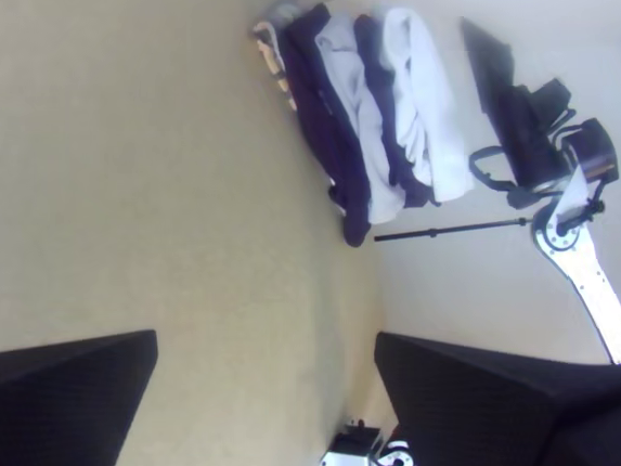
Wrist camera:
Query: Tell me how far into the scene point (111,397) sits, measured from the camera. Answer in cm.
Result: 7.2 cm
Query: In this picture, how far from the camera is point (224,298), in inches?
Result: 11.9 in
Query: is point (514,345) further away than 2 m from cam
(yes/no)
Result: no
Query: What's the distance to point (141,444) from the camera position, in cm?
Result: 20.3 cm
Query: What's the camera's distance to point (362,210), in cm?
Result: 50.1 cm
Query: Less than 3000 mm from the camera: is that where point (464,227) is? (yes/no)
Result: yes
